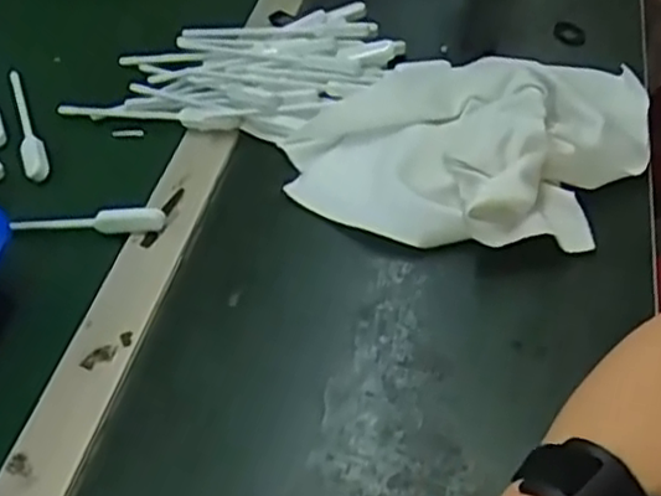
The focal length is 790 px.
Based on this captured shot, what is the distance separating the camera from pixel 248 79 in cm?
59.8

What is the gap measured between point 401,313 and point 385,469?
10.2cm

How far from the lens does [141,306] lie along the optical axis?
0.497 metres

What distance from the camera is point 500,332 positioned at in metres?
0.450

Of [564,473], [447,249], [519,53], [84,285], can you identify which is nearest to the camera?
[564,473]

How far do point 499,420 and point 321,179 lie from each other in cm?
21.7

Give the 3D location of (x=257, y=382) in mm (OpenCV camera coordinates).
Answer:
(-39, 75, 447)

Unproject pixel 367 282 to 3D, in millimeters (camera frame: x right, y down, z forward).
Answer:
(24, 21, 491)

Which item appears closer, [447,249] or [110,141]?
[447,249]

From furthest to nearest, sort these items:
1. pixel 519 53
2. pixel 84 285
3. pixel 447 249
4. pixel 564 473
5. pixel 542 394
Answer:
pixel 519 53
pixel 84 285
pixel 447 249
pixel 542 394
pixel 564 473

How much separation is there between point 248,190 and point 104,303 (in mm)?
122

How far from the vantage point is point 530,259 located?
1.546 ft

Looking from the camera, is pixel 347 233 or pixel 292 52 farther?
pixel 292 52

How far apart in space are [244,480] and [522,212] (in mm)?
224

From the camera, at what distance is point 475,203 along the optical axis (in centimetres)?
47.7

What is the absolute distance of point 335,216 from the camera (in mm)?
524

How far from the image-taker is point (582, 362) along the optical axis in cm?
43.8

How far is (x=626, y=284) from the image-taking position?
0.461 m

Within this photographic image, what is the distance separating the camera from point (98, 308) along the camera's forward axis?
1.638ft

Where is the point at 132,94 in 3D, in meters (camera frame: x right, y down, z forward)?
(-0.146, -0.115, 0.625)

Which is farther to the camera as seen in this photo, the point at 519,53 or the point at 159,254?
the point at 519,53

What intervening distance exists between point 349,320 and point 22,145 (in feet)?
0.991

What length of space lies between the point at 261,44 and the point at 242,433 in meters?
0.332
